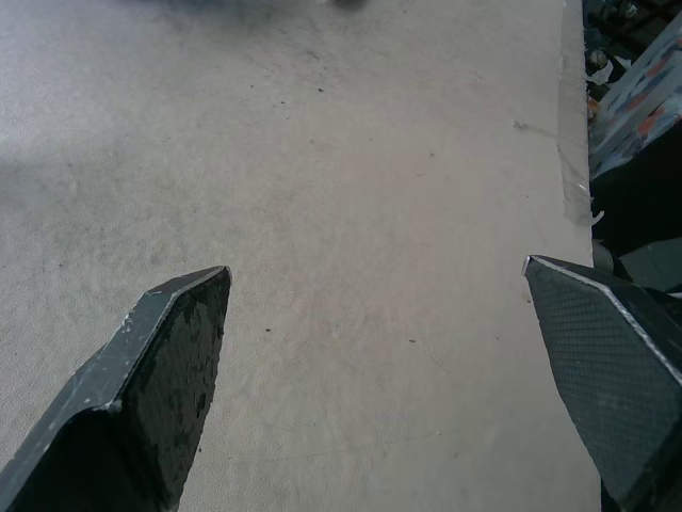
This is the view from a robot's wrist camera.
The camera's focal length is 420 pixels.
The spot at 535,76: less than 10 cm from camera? no
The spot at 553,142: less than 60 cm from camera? yes
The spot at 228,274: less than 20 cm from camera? yes
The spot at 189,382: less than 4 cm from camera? no
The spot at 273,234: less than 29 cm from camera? yes
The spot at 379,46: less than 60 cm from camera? yes
